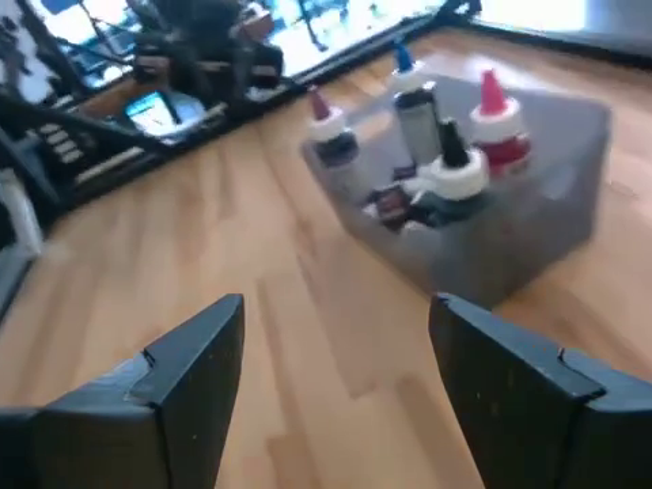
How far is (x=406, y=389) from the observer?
26.3cm

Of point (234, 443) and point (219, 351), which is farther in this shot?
point (234, 443)

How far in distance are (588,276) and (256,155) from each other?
45.7 cm

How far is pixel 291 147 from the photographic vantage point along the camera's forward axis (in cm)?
59.4

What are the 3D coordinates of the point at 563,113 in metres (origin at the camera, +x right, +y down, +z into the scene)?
(0.150, -0.083, 0.285)

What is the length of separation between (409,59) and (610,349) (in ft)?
0.84

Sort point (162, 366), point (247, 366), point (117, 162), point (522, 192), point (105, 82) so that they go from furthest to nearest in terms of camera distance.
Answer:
point (105, 82) → point (117, 162) → point (247, 366) → point (522, 192) → point (162, 366)

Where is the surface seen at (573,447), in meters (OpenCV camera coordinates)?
(0.034, 0.028, 0.062)

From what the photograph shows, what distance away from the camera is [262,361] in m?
0.32

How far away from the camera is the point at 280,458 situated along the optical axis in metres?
0.26

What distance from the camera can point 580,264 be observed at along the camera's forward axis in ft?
0.94

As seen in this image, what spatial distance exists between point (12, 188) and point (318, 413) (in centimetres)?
64.8

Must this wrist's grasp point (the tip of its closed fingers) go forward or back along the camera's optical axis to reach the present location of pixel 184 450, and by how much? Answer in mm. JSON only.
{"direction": "back", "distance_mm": 45}

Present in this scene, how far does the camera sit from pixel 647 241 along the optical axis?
0.926ft

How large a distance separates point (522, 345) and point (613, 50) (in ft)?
1.61

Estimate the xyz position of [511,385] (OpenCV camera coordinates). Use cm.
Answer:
(3.1, 2.4, 7.5)

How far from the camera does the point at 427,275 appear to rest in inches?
11.07

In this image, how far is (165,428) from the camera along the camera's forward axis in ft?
0.19

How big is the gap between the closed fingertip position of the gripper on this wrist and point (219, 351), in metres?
0.04

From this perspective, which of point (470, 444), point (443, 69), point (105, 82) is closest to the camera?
point (470, 444)

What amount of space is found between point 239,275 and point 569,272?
0.27 metres

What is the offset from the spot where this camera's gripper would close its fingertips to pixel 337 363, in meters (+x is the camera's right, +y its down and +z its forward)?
(0.002, 0.061, 0.185)

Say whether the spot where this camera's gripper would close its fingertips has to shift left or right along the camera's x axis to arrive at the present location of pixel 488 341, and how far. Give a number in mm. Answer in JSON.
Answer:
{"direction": "right", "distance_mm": 24}

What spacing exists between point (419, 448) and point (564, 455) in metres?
0.19

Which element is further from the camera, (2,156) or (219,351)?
(2,156)

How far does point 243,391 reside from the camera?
0.30 meters

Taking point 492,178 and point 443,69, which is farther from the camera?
point 443,69
